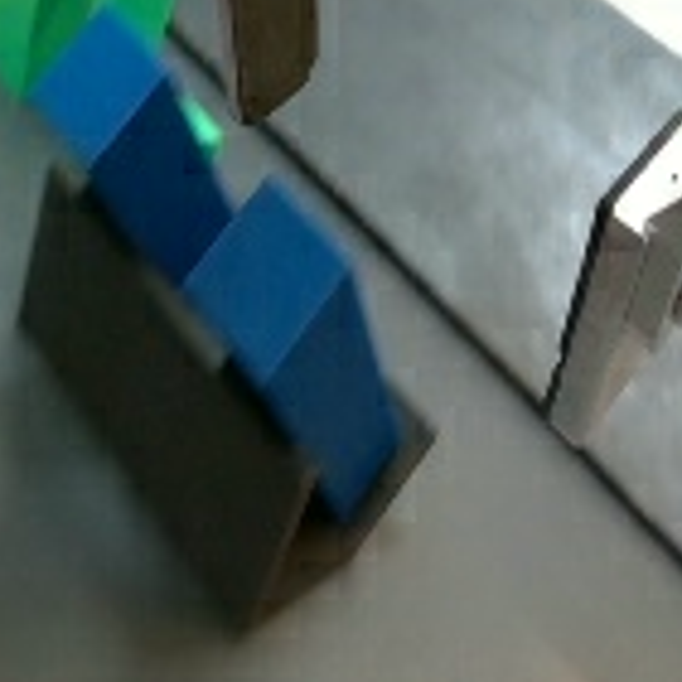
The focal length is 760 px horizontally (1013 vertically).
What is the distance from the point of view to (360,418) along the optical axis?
0.741 ft

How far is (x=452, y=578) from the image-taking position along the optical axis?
281 mm

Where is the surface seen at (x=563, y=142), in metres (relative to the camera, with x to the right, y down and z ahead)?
(0.134, -0.089, 0.454)

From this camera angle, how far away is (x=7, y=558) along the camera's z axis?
0.202 metres

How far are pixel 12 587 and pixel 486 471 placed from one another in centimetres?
21.1

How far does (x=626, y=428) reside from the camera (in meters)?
0.390

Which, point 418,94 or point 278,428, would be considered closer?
point 278,428

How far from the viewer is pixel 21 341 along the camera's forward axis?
26.0 cm

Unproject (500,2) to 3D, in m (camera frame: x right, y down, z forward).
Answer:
(0.105, -0.166, 0.496)

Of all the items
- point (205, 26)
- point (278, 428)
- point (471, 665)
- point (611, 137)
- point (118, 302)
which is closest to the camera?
point (278, 428)

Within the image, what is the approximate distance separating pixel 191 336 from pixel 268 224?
4.4 cm

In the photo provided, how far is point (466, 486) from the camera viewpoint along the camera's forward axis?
12.88 inches

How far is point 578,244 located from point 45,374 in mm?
296

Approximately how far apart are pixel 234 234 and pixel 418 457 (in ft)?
0.352

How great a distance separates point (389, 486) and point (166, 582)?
0.268 ft

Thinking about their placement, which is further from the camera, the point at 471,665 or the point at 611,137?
the point at 611,137

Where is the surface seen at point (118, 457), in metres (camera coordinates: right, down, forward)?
(-0.070, 0.028, 0.240)

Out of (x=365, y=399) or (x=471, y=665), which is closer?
(x=365, y=399)

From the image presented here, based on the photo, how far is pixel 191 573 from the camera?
226mm

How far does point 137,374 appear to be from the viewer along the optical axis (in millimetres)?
229

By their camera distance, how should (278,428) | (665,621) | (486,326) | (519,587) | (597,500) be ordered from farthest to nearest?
(486,326), (597,500), (665,621), (519,587), (278,428)

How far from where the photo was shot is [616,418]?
1.289ft

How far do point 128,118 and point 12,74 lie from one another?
20.3cm
